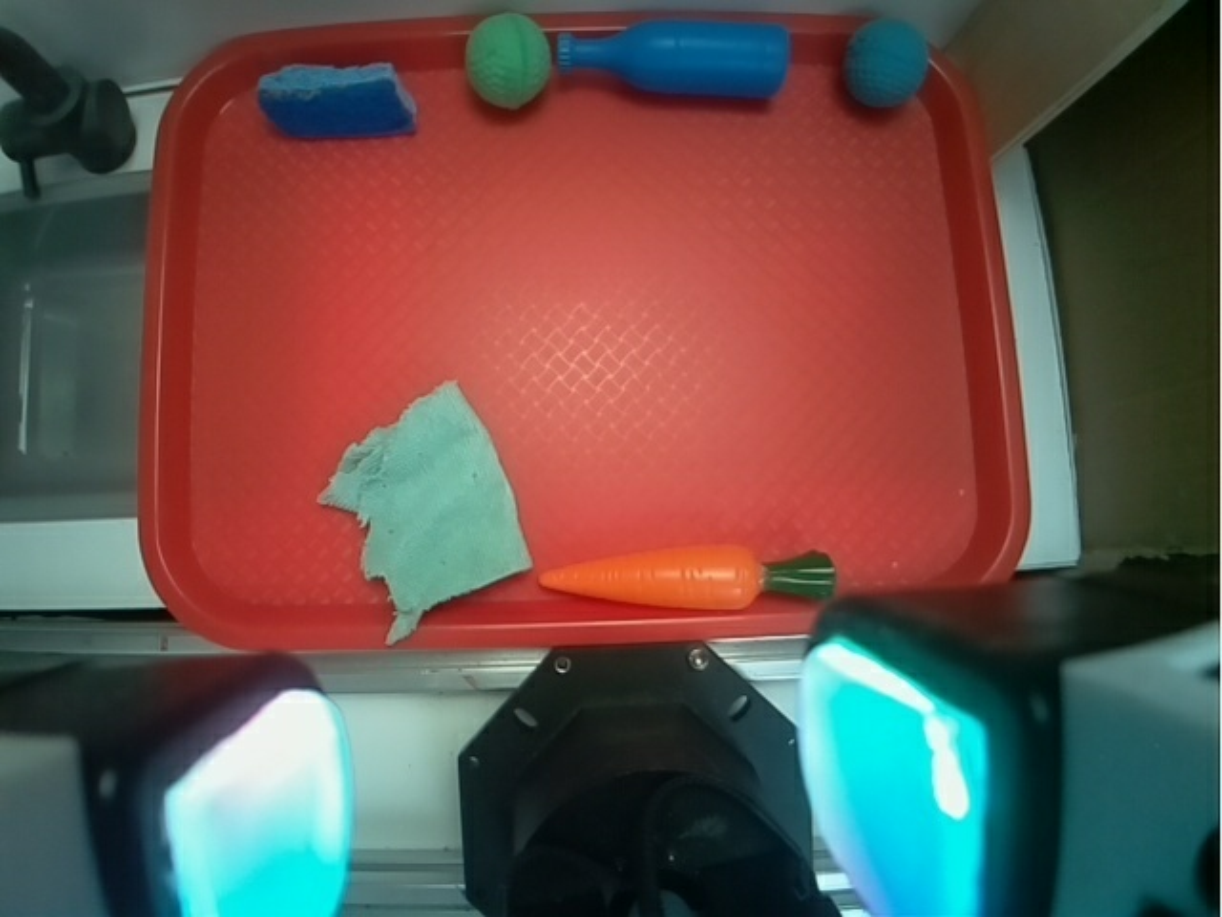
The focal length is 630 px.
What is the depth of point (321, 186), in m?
0.30
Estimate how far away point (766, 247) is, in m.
0.31
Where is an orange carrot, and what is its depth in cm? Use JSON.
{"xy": [678, 574], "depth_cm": 27.8}
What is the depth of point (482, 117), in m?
0.31
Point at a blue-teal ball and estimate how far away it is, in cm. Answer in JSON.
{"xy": [886, 60], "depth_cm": 28.1}
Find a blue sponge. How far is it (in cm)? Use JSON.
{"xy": [338, 98], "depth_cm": 29.0}
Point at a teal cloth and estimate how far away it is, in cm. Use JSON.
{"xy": [426, 501], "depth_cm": 28.6}
